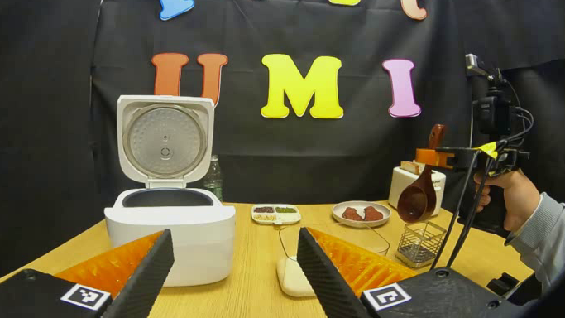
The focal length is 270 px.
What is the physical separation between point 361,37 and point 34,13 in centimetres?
133.5

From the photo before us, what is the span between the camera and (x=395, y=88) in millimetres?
1031

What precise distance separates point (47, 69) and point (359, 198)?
1.396 metres

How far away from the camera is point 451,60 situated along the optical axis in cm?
94.0

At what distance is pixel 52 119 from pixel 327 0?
126.6 centimetres

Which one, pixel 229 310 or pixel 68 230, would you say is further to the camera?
pixel 68 230

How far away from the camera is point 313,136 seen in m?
1.057

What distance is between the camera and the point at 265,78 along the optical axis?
100.3 cm

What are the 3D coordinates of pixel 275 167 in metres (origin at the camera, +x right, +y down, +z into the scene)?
(-0.029, 0.040, 1.056)

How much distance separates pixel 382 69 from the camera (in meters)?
1.024

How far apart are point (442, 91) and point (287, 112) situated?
0.708m

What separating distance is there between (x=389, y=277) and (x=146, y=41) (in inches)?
46.76

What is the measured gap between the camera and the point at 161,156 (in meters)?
0.616

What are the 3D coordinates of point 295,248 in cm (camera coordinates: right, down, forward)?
(3.9, 26.0, 64.5)

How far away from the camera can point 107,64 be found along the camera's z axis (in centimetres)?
86.5

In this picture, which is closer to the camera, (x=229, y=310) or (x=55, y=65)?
(x=229, y=310)

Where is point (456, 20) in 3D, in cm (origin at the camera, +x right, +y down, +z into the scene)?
(87.9, -68.5, 89.8)

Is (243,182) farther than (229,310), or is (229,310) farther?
(243,182)

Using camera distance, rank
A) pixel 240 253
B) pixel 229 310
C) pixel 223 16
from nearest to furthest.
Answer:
pixel 229 310, pixel 240 253, pixel 223 16

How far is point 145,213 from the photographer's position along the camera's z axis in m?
0.393

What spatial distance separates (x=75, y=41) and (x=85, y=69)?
144mm

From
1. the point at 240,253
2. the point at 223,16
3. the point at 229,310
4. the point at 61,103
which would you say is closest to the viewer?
the point at 229,310

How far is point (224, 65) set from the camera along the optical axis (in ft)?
3.200
